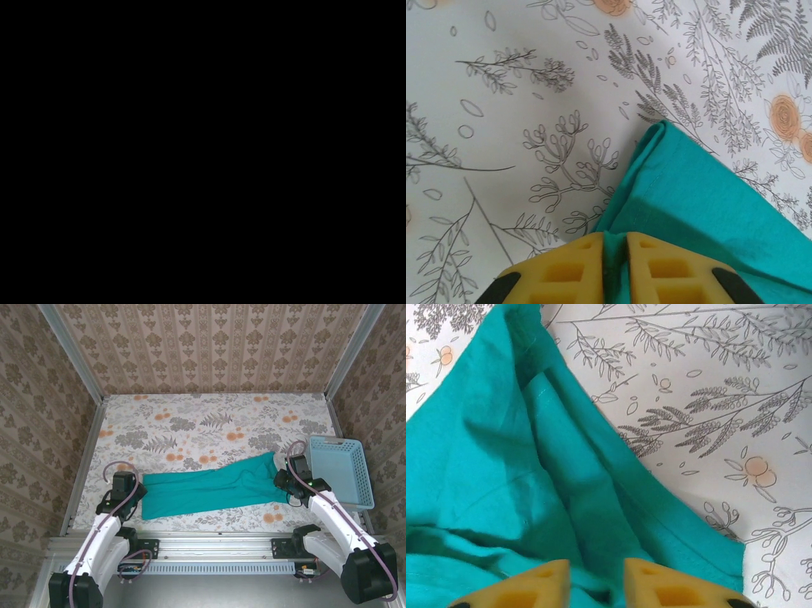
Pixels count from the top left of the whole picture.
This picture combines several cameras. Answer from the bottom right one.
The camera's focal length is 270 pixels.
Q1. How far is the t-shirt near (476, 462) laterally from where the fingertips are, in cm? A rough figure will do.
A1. left: 6 cm

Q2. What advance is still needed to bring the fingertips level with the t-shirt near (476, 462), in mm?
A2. ~61 mm

